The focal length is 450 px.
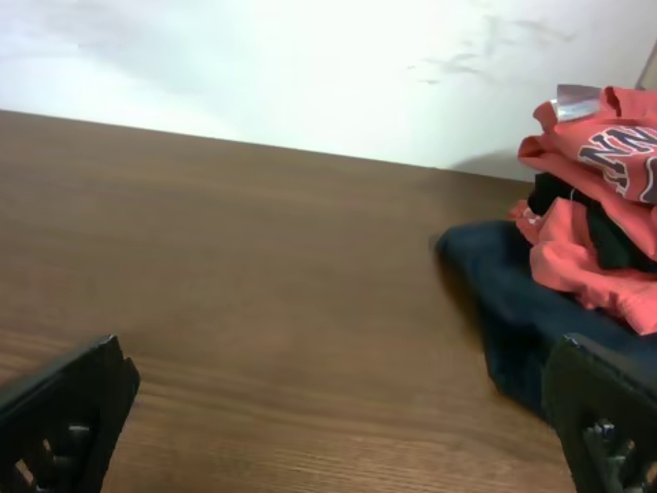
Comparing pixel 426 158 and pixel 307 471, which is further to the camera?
pixel 426 158

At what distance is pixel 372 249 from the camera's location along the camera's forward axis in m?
0.44

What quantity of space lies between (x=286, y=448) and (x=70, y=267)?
24.3cm

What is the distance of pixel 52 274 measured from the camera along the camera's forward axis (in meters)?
0.36

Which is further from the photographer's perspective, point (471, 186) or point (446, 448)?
point (471, 186)

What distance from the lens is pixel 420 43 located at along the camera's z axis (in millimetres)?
527

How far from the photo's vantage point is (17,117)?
62.2 centimetres

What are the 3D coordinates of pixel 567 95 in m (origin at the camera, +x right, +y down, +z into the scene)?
(0.197, -0.125, 0.360)

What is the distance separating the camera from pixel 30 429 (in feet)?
0.22

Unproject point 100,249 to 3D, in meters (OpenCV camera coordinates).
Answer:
(-0.201, 0.003, 0.395)

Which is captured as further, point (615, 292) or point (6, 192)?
point (6, 192)

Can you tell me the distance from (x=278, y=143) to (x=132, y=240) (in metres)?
0.27

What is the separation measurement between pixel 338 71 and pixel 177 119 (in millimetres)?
233

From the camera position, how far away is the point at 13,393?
2.79 inches

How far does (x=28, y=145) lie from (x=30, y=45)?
0.14 meters

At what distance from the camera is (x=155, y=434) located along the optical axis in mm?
258

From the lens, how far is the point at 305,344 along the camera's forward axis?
32.7 centimetres
